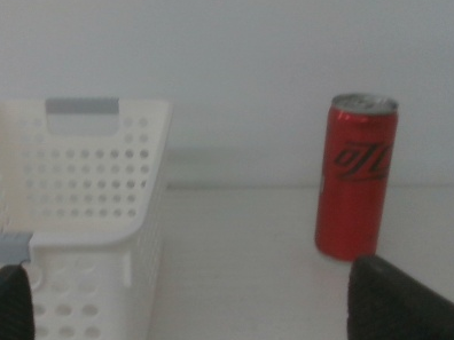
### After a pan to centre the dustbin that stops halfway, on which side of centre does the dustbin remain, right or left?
Left

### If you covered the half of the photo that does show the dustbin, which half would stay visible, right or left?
Right

